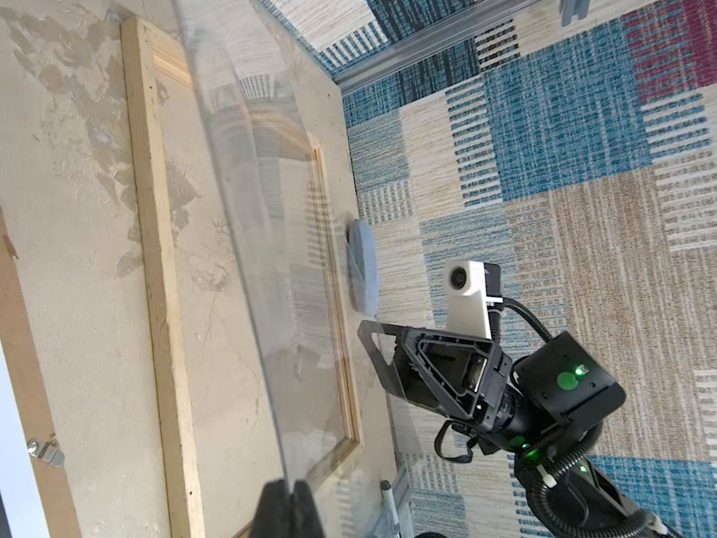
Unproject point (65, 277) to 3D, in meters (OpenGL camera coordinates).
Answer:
(-0.187, -0.005, -0.214)

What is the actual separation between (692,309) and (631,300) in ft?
0.214

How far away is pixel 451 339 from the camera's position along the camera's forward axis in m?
0.339

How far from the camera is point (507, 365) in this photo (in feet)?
1.177

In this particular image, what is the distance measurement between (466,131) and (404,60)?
177 millimetres

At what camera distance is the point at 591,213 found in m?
0.679

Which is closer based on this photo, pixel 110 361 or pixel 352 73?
pixel 110 361

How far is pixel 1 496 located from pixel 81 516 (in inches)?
1.99

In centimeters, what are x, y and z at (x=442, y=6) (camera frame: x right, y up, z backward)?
(13.1, 40.9, -69.2)

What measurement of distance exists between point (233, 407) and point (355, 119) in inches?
25.01

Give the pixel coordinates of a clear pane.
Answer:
(294, 191)

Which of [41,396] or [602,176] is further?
[602,176]

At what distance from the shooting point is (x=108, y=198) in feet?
0.832

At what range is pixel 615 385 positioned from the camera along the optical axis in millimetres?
375

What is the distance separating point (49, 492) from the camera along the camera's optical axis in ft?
0.605

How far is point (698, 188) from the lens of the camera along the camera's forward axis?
2.085ft

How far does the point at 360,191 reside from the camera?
2.669ft

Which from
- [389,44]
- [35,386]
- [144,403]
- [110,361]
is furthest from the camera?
[389,44]
